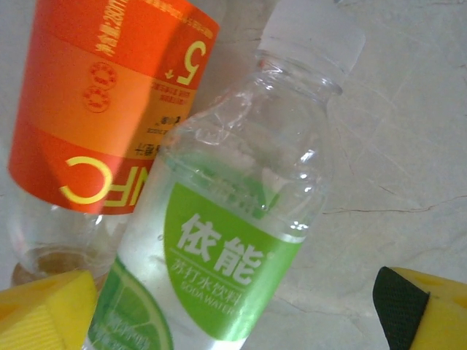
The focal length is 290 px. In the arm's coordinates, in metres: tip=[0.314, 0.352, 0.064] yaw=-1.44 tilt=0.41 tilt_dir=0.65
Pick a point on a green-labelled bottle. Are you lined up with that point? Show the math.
Green-labelled bottle: pixel (226, 255)
Where the gripper would land: (234, 284)
Offset right in the picture: about -0.001 m
Offset up in the picture: about 0.012 m
Picture right, in the arm's axes = (cos(yaw), sin(yaw)) = (cos(-1.44), sin(-1.44)) = (0.130, -0.991)
Picture up, in the arm's axes = (-sin(yaw), cos(yaw)) = (0.991, 0.130)
Move = offset right * picture right + offset up * picture up = -0.001 * (0.130, -0.991) + 0.012 * (0.991, 0.130) = (0.012, 0.003) m
Goal = tip + move = (0.314, 0.352) + (0.012, 0.003) = (0.326, 0.355) m
Distance to move = sqrt(0.012^2 + 0.003^2) = 0.012 m
Lined up (within 0.02 m)? 0.012 < 0.02, so yes
